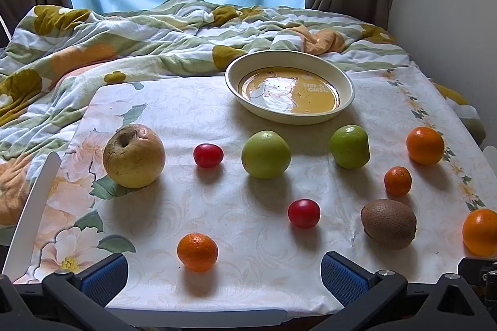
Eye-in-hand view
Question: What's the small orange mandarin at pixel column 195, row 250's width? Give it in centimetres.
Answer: about 3.7 cm

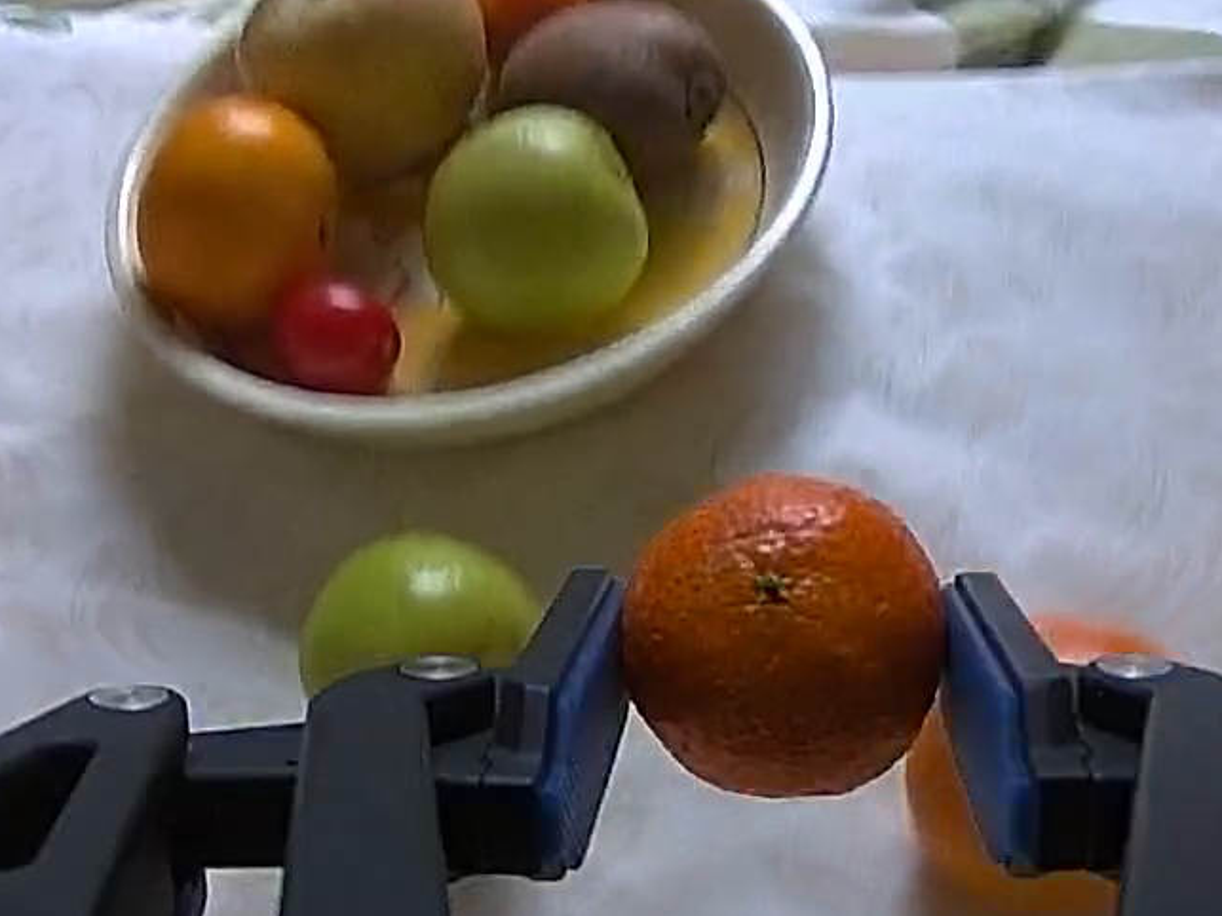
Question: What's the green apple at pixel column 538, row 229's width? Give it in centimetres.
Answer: about 5.2 cm

